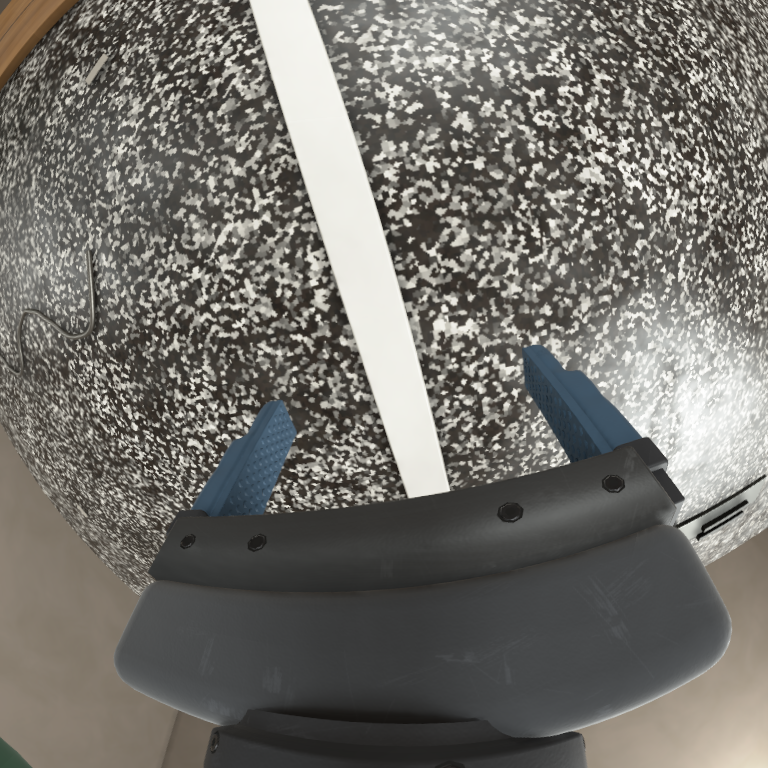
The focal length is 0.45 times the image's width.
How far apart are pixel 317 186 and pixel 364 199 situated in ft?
0.10

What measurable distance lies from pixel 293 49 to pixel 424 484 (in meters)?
0.35

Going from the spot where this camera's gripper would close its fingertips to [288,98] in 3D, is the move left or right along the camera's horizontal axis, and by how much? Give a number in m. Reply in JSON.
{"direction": "left", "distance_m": 0.067}

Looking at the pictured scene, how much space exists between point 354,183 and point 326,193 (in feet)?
0.06

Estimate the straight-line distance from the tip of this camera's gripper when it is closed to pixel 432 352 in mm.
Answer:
93

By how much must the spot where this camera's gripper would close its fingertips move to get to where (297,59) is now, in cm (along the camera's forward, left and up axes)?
(-1.2, 6.2, 20.7)

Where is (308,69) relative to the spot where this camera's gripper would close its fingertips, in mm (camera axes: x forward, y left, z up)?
(-8, 55, 199)

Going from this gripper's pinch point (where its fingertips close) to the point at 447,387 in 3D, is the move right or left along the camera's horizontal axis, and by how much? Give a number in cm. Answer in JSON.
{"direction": "right", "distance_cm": 3.9}

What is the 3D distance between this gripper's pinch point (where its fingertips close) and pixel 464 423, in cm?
12.7

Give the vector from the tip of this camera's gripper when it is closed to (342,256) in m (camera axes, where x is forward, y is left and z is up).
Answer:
(0.050, 0.034, 0.084)

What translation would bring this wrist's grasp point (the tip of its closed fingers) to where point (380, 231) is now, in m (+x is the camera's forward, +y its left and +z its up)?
(0.042, 0.010, 0.097)

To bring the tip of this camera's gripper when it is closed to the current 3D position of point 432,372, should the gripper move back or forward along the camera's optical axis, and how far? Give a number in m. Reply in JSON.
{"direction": "forward", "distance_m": 0.093}

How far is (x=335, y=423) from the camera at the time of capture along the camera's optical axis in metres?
0.27

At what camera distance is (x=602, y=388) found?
0.798 feet

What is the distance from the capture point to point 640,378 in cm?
23.7

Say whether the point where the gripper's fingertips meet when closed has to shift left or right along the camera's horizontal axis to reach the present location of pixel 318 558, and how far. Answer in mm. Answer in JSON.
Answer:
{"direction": "left", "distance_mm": 20}

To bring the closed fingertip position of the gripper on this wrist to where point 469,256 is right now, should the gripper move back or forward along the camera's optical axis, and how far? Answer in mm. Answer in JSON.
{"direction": "forward", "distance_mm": 53}

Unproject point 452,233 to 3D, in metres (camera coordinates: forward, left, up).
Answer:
(0.200, -0.043, 0.095)

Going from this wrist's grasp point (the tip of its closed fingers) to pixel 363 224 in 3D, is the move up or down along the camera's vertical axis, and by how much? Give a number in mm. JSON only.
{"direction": "up", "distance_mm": 101}

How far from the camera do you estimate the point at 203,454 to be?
0.30m
